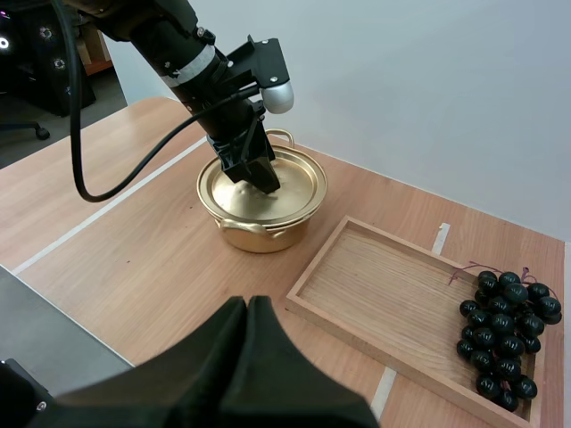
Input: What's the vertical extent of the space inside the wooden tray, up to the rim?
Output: 0.017 metres
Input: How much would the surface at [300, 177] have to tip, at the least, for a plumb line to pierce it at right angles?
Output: 4 deg
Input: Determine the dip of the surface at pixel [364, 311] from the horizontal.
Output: 0 deg
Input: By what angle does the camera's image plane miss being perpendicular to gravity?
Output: 45 deg
